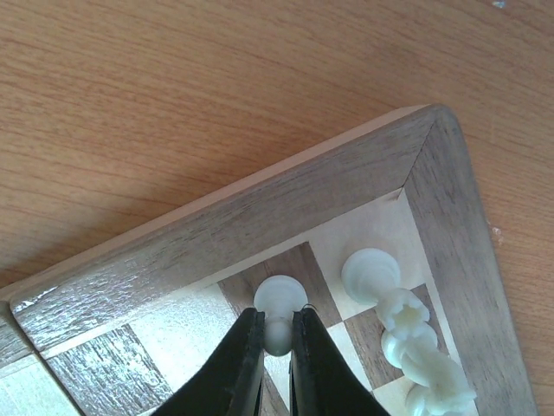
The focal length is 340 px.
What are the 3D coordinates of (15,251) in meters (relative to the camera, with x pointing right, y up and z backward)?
(-0.093, -0.016, -0.119)

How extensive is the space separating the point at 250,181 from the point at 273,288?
0.110 ft

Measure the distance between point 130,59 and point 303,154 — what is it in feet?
0.211

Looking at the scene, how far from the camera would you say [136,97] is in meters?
0.112

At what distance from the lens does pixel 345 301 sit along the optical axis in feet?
0.357

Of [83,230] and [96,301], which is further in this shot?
[83,230]

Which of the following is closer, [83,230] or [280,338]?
[280,338]

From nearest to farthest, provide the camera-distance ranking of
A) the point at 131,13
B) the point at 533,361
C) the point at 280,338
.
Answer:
1. the point at 280,338
2. the point at 131,13
3. the point at 533,361

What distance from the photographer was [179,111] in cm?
11.4

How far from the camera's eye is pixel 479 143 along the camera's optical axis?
12.8 centimetres

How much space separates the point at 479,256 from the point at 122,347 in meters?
0.118

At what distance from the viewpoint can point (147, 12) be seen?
0.350 feet

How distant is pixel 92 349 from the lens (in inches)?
4.06

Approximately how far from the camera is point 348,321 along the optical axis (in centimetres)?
11.1

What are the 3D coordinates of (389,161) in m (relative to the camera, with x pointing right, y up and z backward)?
(0.033, 0.014, -0.100)

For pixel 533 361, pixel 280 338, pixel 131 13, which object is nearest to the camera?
pixel 280 338

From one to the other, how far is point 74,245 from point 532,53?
18.0 cm

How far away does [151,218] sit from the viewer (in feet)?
0.400

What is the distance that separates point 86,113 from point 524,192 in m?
0.165

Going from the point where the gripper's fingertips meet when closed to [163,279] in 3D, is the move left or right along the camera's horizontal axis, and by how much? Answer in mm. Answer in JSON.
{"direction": "left", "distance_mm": 35}

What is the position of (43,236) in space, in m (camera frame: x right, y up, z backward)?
(-0.083, -0.010, -0.119)

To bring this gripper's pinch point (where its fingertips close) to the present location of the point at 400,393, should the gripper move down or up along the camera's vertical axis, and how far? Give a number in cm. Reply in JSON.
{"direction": "down", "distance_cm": 3.2}

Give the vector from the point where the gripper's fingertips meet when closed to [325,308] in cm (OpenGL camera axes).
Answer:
(1.4, 0.2, -1.3)

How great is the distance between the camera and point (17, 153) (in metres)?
0.112

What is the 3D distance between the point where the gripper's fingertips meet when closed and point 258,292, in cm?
1.3

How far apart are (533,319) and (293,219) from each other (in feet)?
0.418
